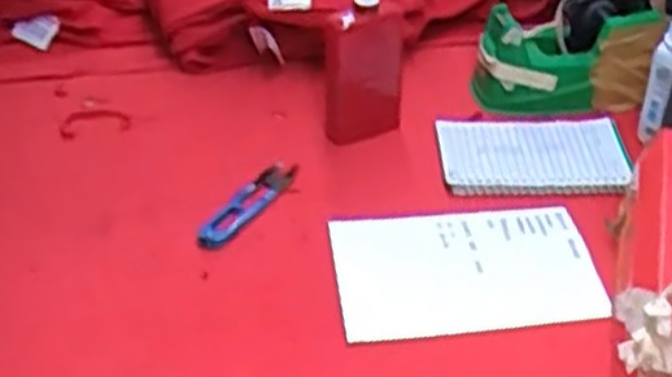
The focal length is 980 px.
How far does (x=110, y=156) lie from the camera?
2.305 ft

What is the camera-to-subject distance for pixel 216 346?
552 millimetres

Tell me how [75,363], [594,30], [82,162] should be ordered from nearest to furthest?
1. [75,363]
2. [82,162]
3. [594,30]

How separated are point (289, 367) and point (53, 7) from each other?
0.404 metres

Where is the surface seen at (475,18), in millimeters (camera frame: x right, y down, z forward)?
(123, -150, 860)

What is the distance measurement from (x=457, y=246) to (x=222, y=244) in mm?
151

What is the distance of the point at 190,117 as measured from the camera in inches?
29.74

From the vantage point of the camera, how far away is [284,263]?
0.608m

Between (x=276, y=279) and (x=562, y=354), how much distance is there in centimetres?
17.5

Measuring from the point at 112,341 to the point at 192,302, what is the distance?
1.97 inches

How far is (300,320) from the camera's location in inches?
22.76

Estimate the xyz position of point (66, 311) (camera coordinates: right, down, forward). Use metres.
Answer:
(-0.156, 0.072, 0.583)

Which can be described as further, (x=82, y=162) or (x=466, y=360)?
(x=82, y=162)

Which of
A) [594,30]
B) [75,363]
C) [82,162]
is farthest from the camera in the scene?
[594,30]

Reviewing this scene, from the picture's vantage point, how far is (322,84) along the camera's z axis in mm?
746

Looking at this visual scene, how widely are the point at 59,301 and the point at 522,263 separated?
28.6cm

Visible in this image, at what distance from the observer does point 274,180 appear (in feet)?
2.255

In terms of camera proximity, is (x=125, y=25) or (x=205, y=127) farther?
(x=125, y=25)

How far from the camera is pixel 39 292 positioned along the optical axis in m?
0.597

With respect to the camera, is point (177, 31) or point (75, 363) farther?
point (177, 31)

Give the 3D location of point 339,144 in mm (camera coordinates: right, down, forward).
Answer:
(3, -32, 716)

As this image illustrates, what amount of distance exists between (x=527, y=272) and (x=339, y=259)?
0.121 meters

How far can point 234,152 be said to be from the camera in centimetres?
70.8
